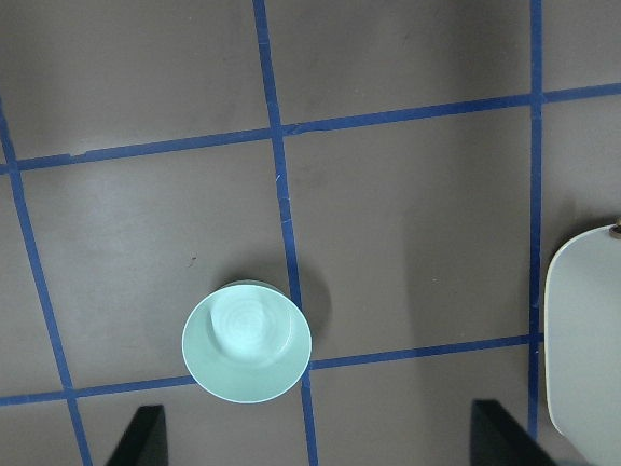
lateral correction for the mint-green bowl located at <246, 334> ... left
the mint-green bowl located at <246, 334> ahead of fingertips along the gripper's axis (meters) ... 0.34
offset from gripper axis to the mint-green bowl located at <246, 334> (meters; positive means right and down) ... (-0.05, 0.08)
